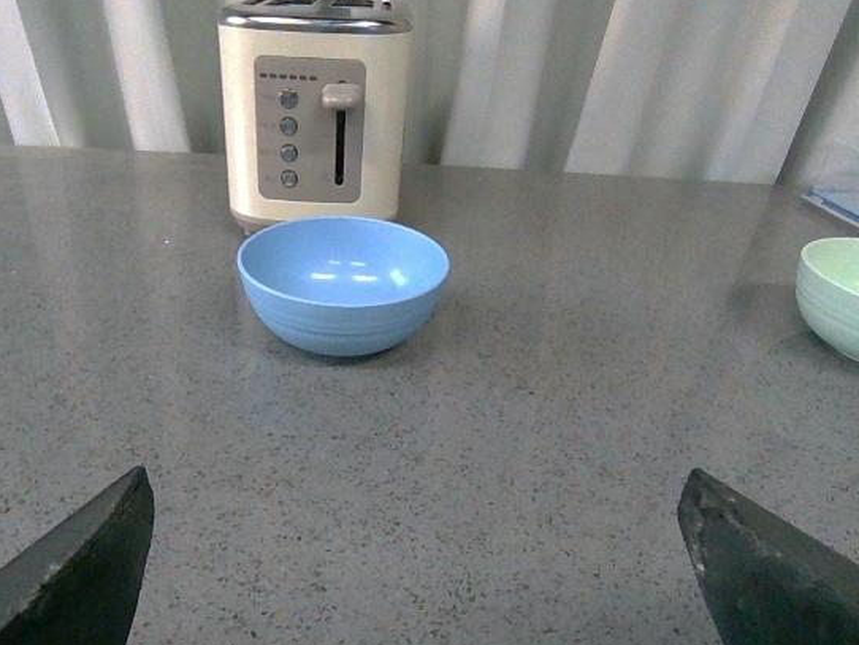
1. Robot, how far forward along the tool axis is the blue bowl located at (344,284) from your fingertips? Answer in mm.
348 millimeters.
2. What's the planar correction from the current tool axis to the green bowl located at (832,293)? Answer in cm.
Right by 30 centimeters, down by 9 centimeters.
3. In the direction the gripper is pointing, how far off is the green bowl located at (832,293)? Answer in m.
0.29 meters.
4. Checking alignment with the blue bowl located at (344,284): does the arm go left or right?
Left.
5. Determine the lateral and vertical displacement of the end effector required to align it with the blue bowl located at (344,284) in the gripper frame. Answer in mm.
Left by 13 millimeters, down by 115 millimeters.
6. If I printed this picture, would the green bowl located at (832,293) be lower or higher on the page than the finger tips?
Higher.
